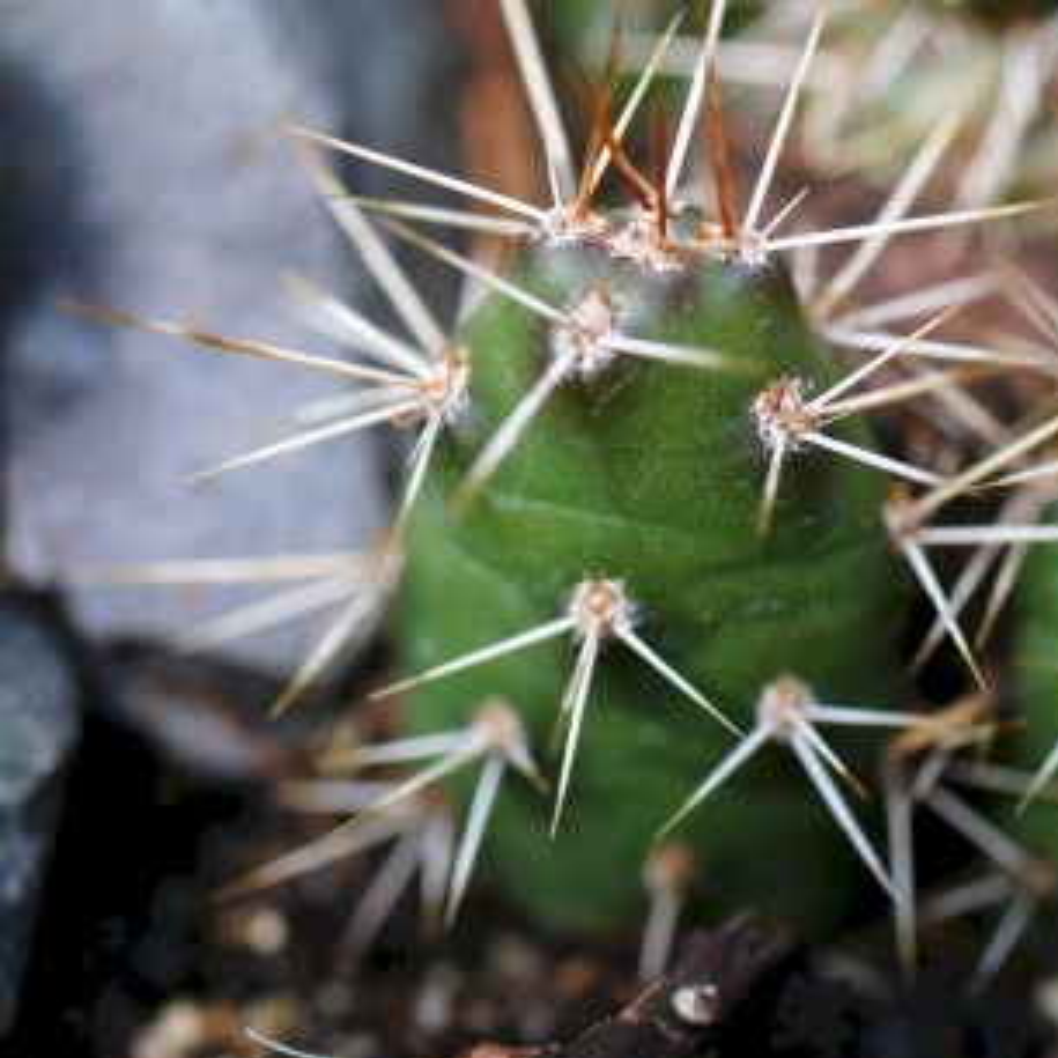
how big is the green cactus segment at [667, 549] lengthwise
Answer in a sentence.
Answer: The estimated length of the green cactus segment at [667, 549] is 1.3 inches.
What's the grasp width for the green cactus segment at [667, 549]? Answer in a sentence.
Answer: Edge to edge, the green cactus segment at [667, 549] spans 0.9 inches.
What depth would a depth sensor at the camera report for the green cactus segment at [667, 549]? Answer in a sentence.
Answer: The estimated depth of the green cactus segment at [667, 549] from the camera is 6.1 inches.
